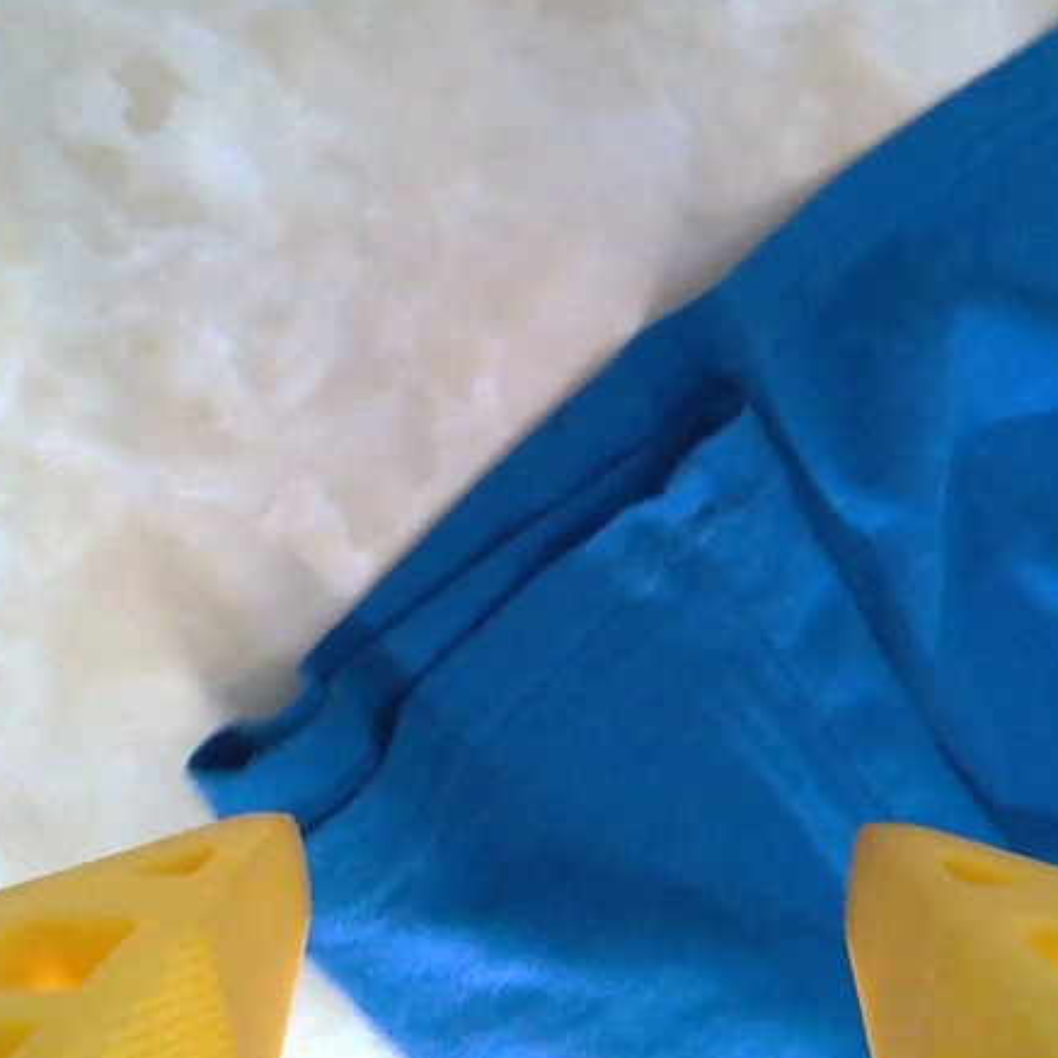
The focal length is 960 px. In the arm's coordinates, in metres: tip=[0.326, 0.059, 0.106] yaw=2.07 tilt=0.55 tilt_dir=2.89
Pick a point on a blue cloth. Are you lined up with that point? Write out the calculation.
Blue cloth: pixel (955, 526)
Spot straight below the gripper: (386, 672)
Offset right in the picture ≈ 0.130 m
Offset up in the picture ≈ 0.025 m
Picture right, in the arm's axes = (cos(yaw), sin(yaw)) = (cos(2.07), sin(2.07)) = (-0.479, 0.878)
Picture up, in the arm's axes = (-sin(yaw), cos(yaw)) = (-0.878, -0.479)
Move = offset right * picture right + offset up * picture up = 0.130 * (-0.479, 0.878) + 0.025 * (-0.878, -0.479) = (-0.084, 0.102) m
New position = tip + move = (0.326, 0.059) + (-0.084, 0.102) = (0.242, 0.161) m
Distance to move = sqrt((-0.084)^2 + 0.102^2) = 0.132 m
Lined up (within 0.02 m)? 0.132 >= 0.02, so no
